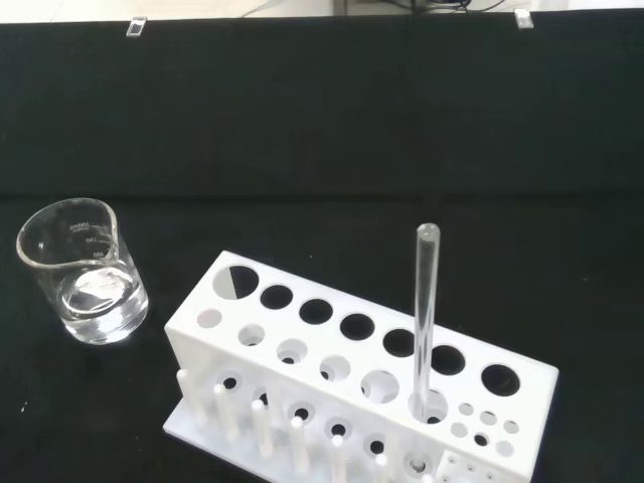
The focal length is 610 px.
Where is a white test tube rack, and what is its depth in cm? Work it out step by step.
Pixel: (327, 357)
Edges: (169, 338), (535, 466)
Size in the image = sqrt((535 - 169)^2 + (466 - 338)^2) = 388 px
Actual size ≈ 22.6 cm
Depth = focal length * actual size / size in the image = 610 * 22.6 / 388 = 35.5 cm
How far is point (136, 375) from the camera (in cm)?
46.3
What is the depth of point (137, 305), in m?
0.481
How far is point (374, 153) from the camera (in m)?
0.625
